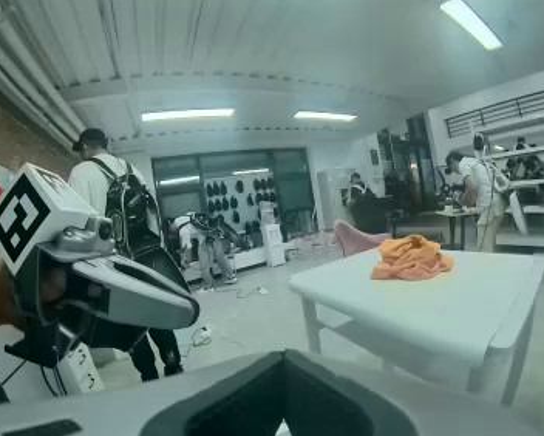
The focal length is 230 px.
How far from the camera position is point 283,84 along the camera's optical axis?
10.032 ft

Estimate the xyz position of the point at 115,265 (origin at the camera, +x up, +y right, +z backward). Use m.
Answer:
(-0.043, -0.152, -0.200)

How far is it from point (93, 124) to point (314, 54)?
10.505ft

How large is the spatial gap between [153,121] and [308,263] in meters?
3.682

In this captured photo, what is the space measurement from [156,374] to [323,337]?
1288 millimetres

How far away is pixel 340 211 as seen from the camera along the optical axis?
508.5 cm

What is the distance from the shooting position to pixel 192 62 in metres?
2.315

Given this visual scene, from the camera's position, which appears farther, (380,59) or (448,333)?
(380,59)

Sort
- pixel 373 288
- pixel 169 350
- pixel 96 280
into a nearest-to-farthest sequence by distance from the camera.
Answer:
1. pixel 96 280
2. pixel 373 288
3. pixel 169 350

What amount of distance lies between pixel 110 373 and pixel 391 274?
226.9cm

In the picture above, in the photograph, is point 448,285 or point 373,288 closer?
point 448,285

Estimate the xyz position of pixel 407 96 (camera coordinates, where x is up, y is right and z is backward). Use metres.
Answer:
(2.289, 2.451, -3.706)

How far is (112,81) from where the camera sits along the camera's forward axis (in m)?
2.153

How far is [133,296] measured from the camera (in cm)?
15.6

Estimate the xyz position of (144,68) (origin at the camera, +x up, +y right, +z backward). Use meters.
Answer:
(1.648, -1.394, -2.190)

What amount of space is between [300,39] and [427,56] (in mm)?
1802

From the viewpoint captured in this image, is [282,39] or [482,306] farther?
[282,39]

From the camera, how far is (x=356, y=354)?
1416 mm

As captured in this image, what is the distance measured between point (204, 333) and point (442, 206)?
3270 millimetres

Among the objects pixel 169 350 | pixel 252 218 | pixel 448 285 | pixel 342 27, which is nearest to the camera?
pixel 448 285

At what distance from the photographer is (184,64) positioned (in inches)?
91.07

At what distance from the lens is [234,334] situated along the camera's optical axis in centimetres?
202.3

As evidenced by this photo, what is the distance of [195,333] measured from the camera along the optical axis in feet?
6.917
